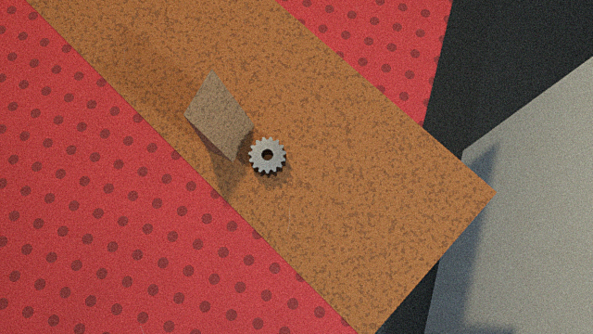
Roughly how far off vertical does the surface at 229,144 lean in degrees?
17 degrees.
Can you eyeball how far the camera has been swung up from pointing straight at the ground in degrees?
14 degrees.
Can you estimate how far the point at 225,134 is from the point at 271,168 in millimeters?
61 mm.
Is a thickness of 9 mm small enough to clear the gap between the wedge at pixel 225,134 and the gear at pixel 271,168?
Yes.
